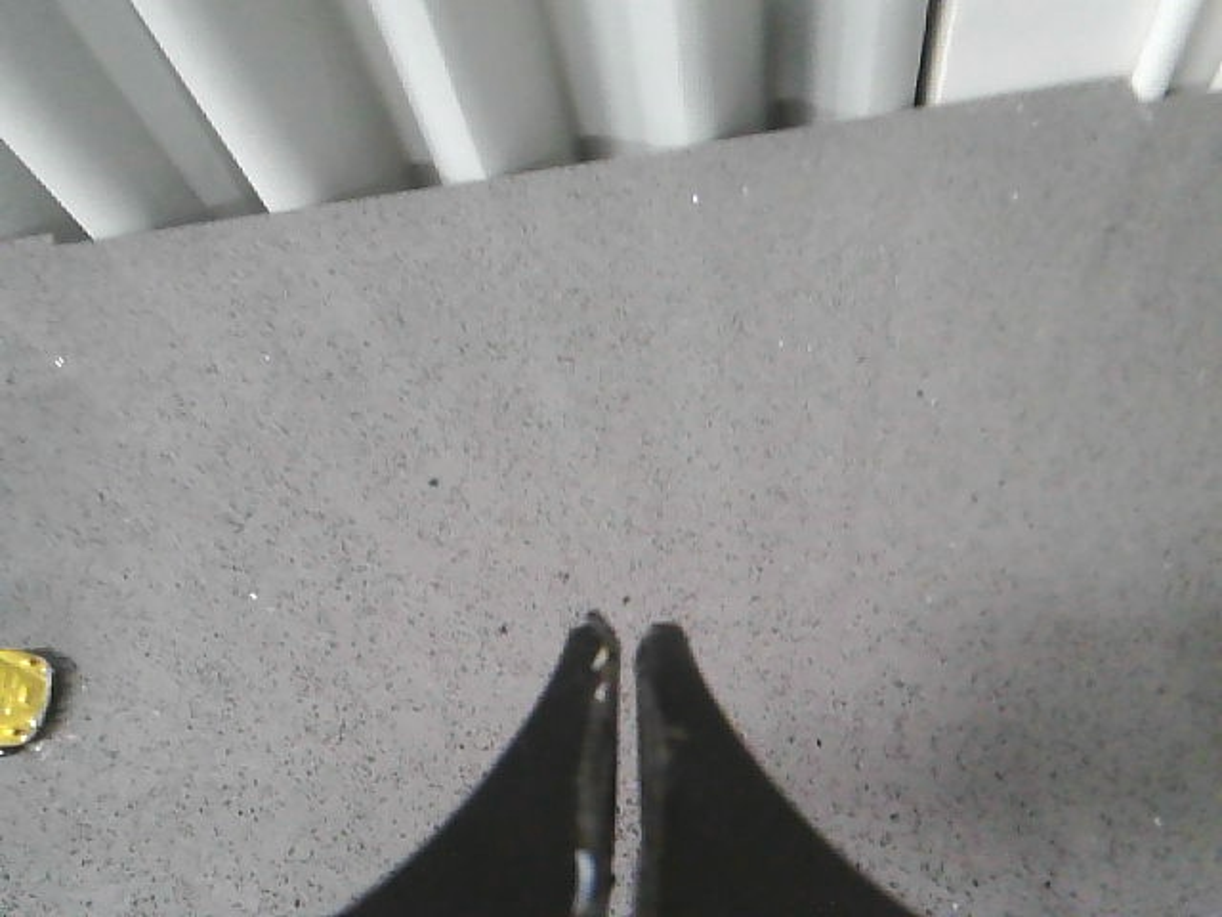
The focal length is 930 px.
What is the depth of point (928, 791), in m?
0.378
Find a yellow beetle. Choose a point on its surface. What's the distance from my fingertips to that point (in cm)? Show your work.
Where the fingertips would meet: pixel (623, 692), depth ~ 11.7 cm
Yellow beetle: pixel (23, 696), depth ~ 44.3 cm
Forward = object depth - fingertip depth = 44.3 - 11.7 = 32.6 cm
Right of the fingertips ~ -28.0 cm
Down from the fingertips ~ 8.9 cm
Straight-line distance = sqrt(forward**2 + right**2 + down**2) = sqrt(32.6**2 + (-28.0)**2 + 8.9**2) = 43.9 cm
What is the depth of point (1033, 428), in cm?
45.0
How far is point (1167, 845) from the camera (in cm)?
35.6
